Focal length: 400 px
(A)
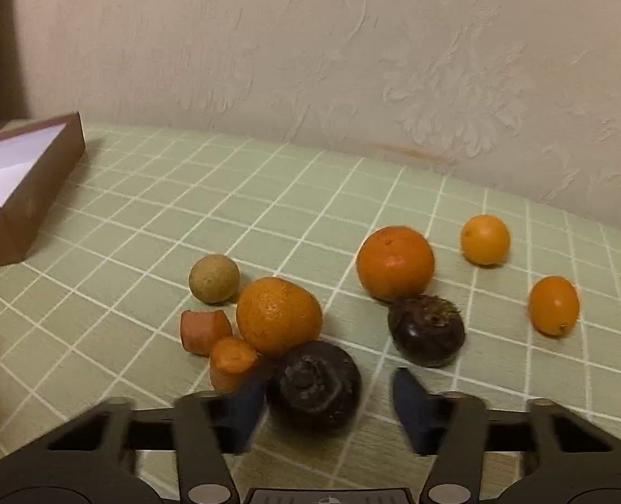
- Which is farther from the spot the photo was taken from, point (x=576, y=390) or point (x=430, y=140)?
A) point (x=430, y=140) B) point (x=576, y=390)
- A
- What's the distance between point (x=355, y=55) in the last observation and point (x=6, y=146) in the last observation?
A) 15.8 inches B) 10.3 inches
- A
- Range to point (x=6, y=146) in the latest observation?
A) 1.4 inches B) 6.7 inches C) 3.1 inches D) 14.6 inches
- D
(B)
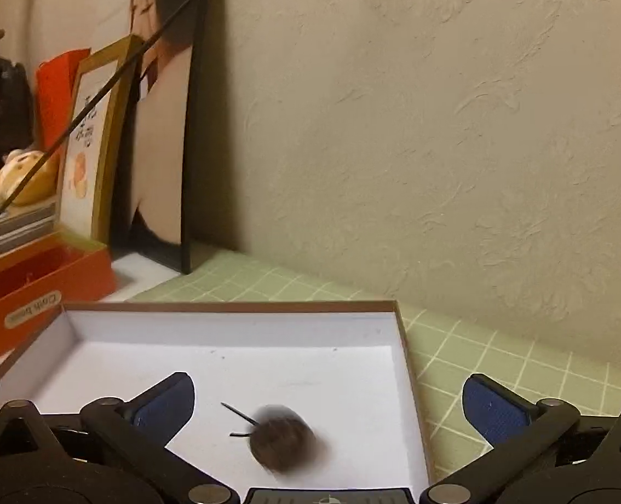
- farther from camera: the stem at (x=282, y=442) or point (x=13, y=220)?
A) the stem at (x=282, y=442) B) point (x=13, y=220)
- B
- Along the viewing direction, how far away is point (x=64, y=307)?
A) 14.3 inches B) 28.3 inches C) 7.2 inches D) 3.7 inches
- A
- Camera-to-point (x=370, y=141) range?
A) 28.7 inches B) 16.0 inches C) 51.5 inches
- B
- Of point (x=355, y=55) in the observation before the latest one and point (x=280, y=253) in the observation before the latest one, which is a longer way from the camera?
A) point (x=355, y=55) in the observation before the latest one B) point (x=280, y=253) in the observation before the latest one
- A
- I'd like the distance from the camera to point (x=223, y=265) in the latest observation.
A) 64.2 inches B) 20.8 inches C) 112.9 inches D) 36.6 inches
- B
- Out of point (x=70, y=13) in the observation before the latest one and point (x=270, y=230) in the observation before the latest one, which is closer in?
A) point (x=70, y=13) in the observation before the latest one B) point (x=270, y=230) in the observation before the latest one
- B
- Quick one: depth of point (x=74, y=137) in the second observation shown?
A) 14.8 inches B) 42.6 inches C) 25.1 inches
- C
